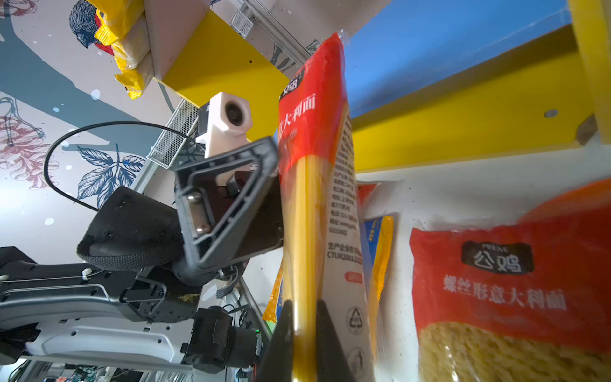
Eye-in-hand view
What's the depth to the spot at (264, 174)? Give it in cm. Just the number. 11.7
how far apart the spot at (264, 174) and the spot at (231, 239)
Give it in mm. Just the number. 43
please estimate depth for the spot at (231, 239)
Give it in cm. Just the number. 12.8
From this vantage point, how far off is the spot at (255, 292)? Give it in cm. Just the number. 57.2
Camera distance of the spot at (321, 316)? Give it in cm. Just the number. 8.0
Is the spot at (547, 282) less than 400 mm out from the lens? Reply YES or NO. YES.
